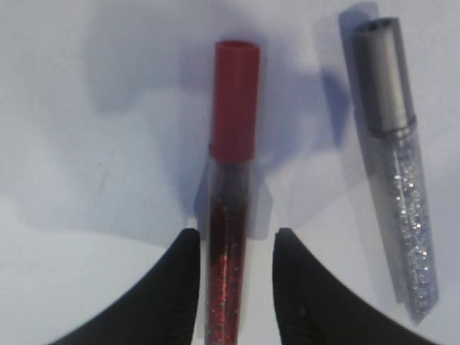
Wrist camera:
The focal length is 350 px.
Q1. How far is the silver glitter glue tube at (377, 39) from my fingertips, in cm?
A1. 7.8

Q2. Work out how far the red glitter glue tube at (237, 57) is from the camera's viewpoint. [cm]
A2. 9.2

Q3. Find how much the red glitter glue tube at (237, 57) is above or below the end effector axis, per the wrist camera. [cm] Count up as positive.
A3. +6.5

